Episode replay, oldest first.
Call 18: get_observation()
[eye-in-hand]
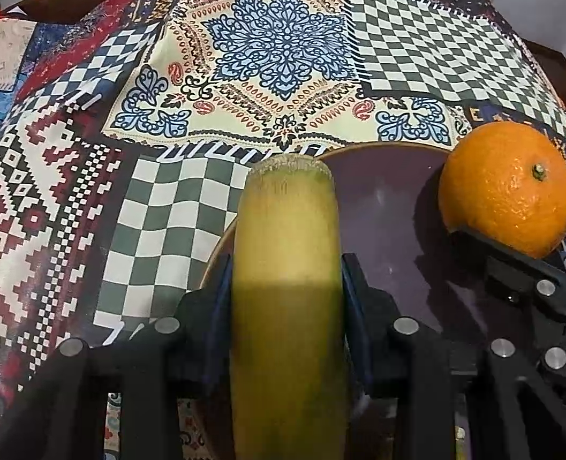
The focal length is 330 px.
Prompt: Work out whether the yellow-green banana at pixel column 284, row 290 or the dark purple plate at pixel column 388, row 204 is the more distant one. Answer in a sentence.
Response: The dark purple plate is the farther one.

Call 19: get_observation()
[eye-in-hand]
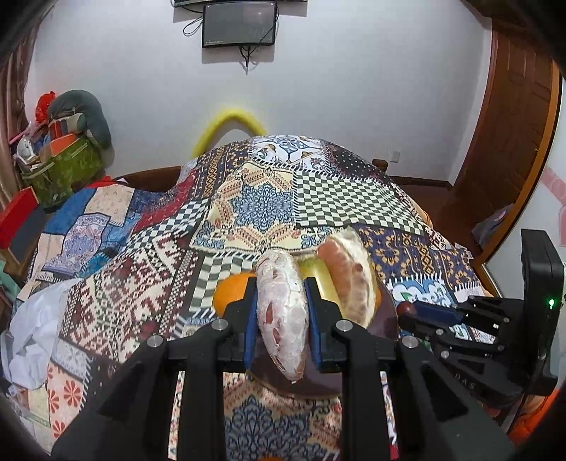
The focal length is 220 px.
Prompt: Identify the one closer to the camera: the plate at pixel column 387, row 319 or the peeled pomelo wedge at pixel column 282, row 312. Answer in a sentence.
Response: The peeled pomelo wedge is the nearer one.

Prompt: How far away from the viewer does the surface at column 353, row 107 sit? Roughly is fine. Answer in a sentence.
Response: It's 124 centimeters away.

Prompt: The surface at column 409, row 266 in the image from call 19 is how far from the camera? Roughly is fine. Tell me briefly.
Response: Depth: 29 centimeters.

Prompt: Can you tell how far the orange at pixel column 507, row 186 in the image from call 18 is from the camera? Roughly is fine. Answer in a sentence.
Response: The depth is 10 centimeters.

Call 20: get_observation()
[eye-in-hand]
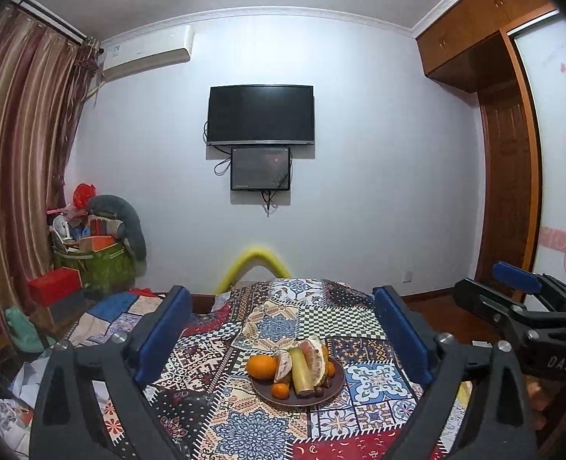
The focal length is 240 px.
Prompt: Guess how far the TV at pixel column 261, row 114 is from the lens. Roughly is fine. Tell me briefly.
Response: About 145 centimeters from the camera.

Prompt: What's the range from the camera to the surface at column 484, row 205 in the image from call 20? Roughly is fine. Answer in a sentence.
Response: The camera is 163 centimeters from the surface at column 484, row 205 in the image from call 20.

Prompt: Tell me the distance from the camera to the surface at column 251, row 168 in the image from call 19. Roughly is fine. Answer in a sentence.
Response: It's roughly 45 centimeters from the lens.

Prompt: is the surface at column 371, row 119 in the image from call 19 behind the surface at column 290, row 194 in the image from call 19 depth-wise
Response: Yes.

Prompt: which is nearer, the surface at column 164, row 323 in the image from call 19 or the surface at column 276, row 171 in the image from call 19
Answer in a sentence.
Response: The closer one is the surface at column 164, row 323 in the image from call 19.

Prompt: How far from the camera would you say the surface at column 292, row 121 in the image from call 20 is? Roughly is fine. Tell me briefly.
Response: Maybe 147 centimeters.

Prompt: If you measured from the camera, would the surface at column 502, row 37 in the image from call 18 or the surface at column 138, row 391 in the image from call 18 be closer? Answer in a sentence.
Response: The closer one is the surface at column 138, row 391 in the image from call 18.

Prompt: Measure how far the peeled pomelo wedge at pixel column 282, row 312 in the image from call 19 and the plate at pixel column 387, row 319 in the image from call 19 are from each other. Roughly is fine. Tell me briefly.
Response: Roughly 19 centimeters.

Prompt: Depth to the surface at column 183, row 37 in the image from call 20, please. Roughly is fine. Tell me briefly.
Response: 122 centimeters from the camera.

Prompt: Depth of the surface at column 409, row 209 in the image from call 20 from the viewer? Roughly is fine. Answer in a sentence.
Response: The depth is 169 centimeters.

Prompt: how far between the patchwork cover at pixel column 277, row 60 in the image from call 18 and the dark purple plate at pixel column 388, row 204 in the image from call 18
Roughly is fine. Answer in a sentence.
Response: They're about 15 centimeters apart.

